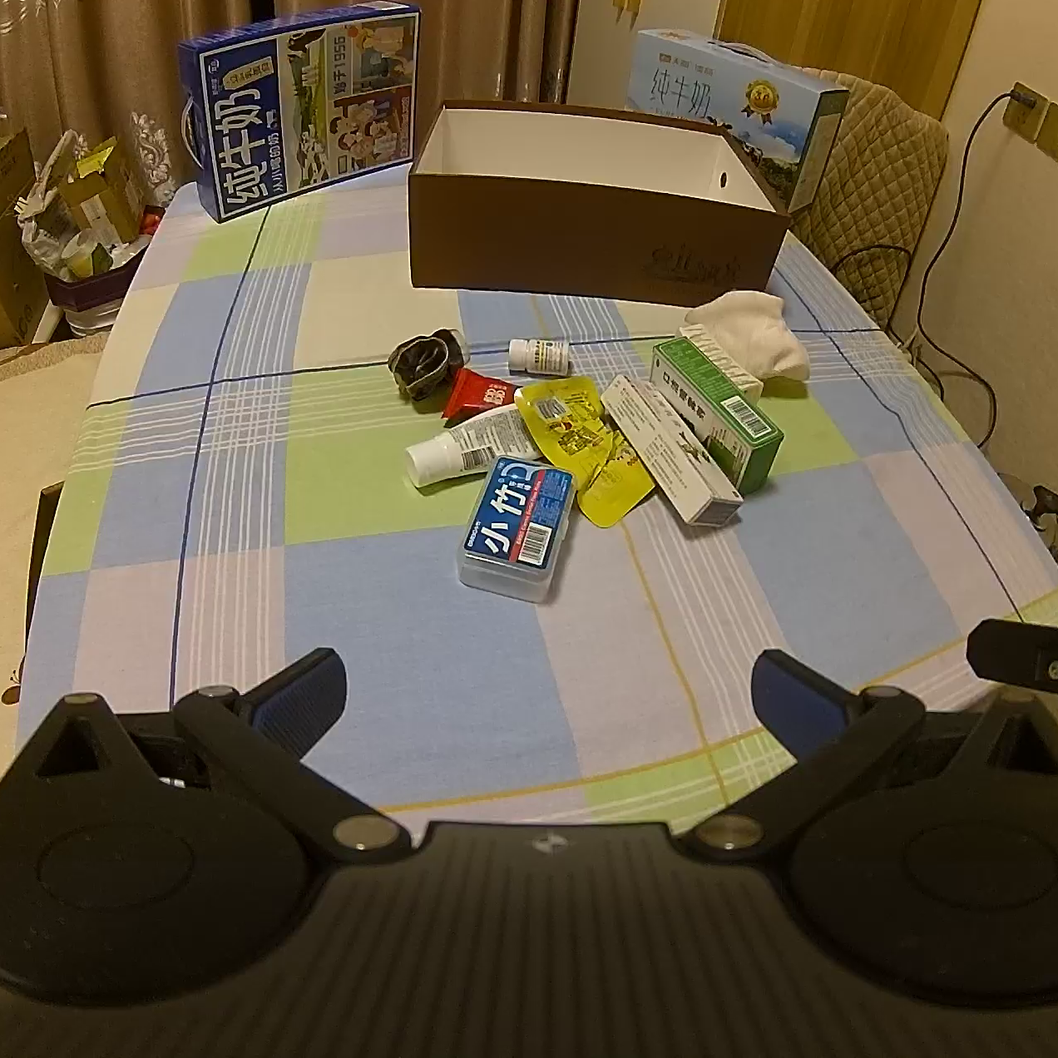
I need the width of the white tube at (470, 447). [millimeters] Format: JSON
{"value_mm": 34}
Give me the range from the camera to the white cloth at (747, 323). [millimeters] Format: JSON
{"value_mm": 488}
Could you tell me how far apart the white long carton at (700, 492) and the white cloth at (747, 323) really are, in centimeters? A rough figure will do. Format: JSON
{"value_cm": 19}
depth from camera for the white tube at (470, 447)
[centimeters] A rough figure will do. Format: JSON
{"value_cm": 41}
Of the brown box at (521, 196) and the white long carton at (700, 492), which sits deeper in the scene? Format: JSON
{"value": "brown box"}
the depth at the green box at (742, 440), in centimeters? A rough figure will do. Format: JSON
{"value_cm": 39}
